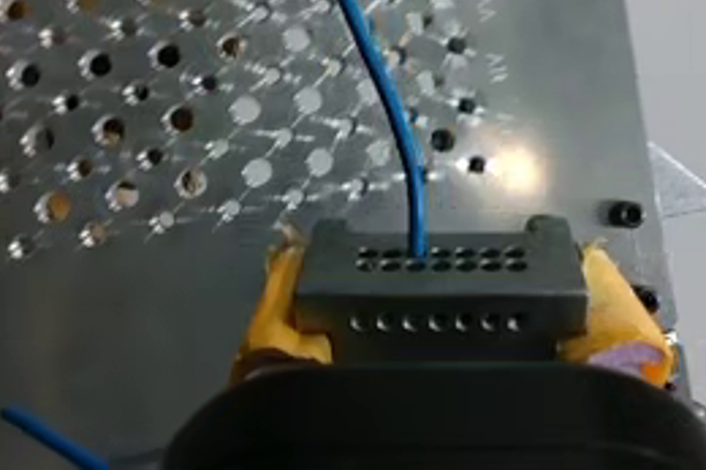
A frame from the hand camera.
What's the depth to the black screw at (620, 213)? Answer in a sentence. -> The camera sees the black screw at (620, 213) at a depth of 27.6 centimetres.
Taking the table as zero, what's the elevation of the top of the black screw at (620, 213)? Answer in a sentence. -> Measured up from the table, the highest point of the black screw at (620, 213) is at 4.3 centimetres.
